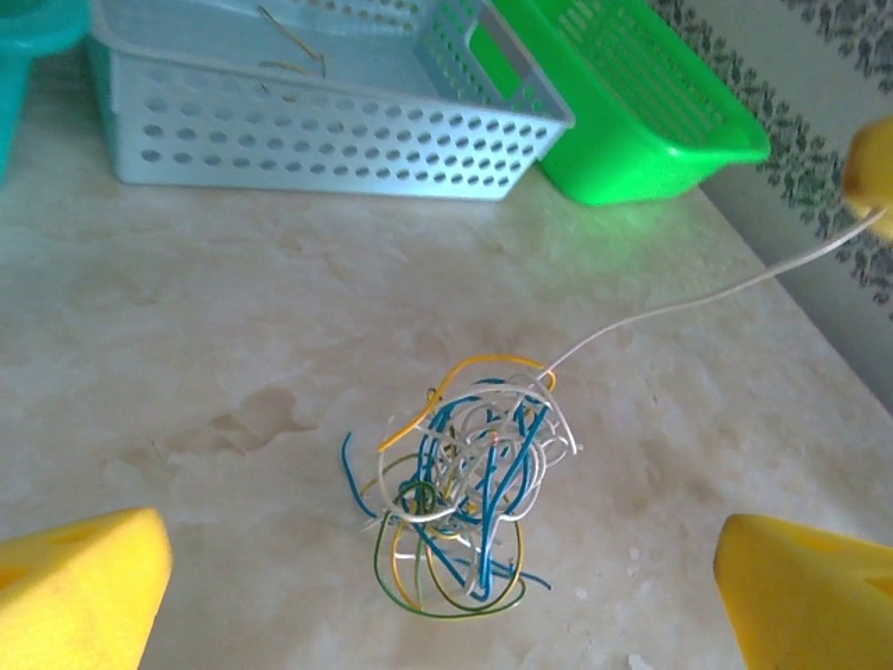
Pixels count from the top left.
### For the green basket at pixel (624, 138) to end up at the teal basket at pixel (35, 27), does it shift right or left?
left

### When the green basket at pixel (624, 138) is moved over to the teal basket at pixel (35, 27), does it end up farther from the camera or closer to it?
closer

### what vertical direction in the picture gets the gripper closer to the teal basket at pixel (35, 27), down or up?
up

